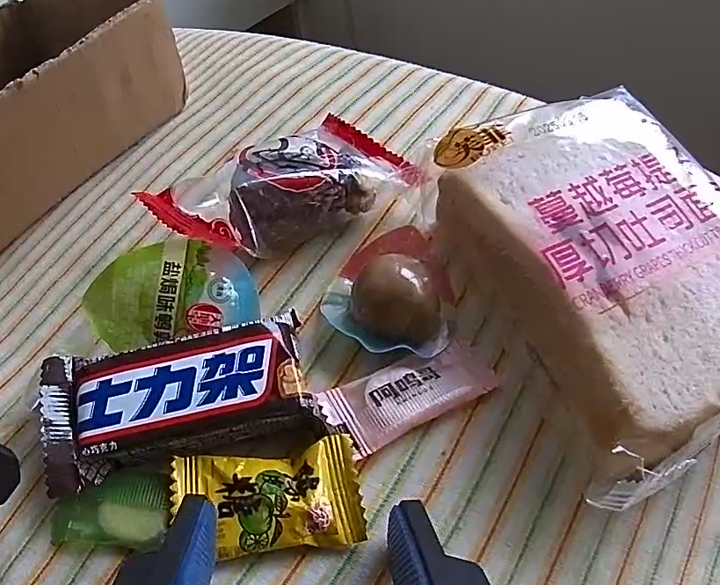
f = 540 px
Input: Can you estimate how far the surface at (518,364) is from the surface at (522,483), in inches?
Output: 1.4
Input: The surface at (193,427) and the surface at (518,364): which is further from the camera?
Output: surface at (518,364)
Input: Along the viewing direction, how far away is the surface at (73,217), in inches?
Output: 8.0
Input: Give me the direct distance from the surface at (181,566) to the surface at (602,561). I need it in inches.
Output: 4.0
